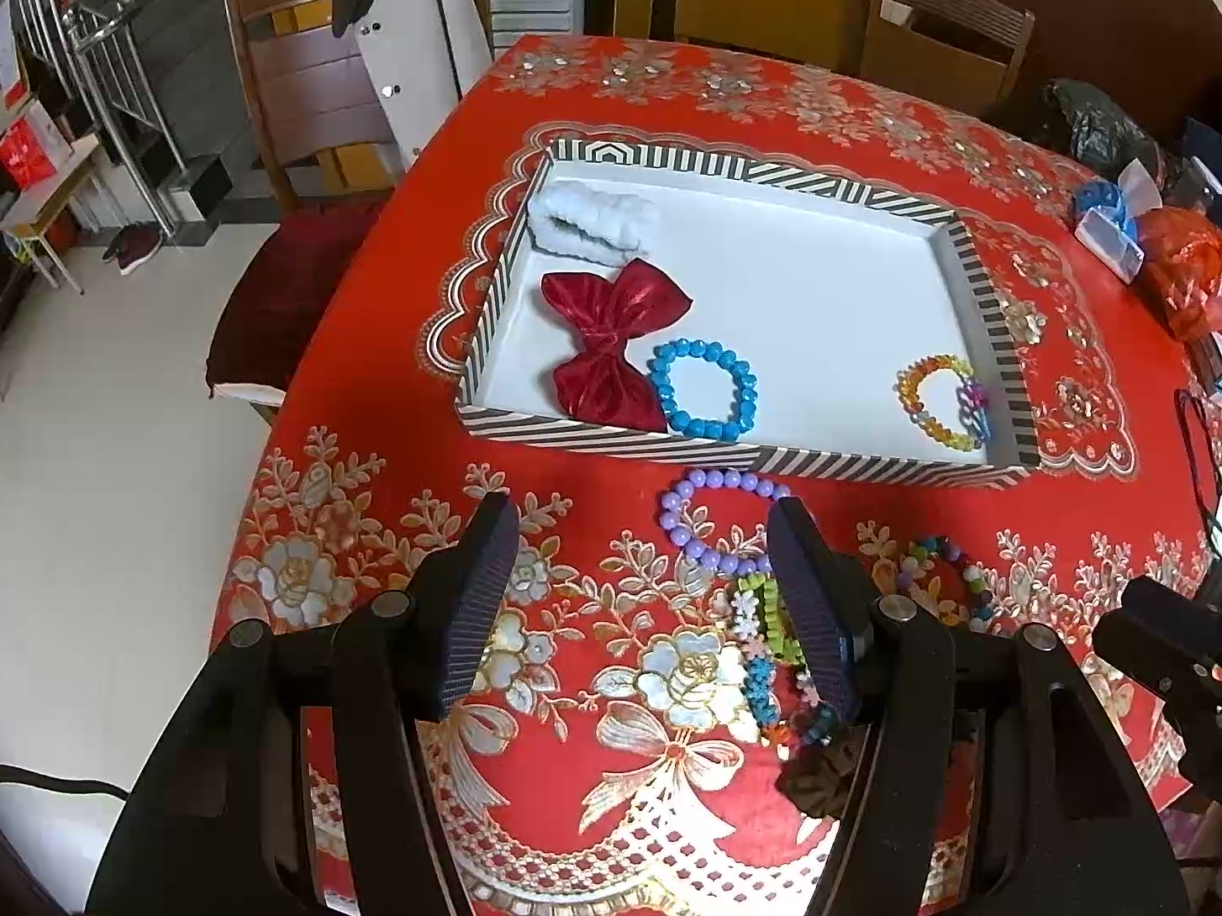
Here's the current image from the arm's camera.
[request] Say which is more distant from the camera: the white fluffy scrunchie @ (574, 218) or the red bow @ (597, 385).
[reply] It's the white fluffy scrunchie.
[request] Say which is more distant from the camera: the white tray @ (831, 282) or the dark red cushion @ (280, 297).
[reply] It's the dark red cushion.
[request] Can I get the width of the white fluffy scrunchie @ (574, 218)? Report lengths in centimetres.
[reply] About 4.5 centimetres, judging by the image.
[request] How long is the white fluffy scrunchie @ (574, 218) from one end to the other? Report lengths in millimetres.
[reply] Probably 82 millimetres.
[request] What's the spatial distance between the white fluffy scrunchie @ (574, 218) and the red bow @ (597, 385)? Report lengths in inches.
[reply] Looks like 4.4 inches.
